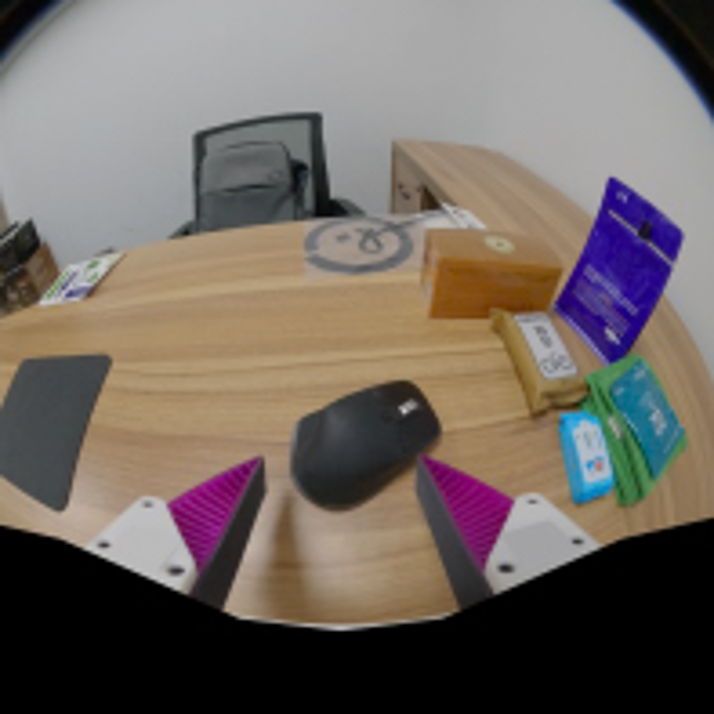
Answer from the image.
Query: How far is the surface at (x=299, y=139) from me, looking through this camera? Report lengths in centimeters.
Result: about 79.9 cm
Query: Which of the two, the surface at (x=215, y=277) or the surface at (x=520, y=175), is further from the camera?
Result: the surface at (x=520, y=175)
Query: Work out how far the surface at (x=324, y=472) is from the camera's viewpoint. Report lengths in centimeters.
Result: about 19.7 cm
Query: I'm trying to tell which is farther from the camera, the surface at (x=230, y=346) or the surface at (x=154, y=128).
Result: the surface at (x=154, y=128)
